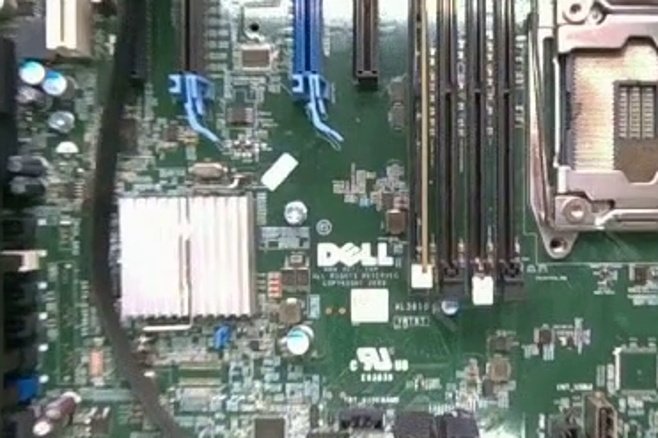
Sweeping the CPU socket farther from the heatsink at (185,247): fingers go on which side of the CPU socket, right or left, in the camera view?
left
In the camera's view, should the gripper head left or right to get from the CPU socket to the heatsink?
left
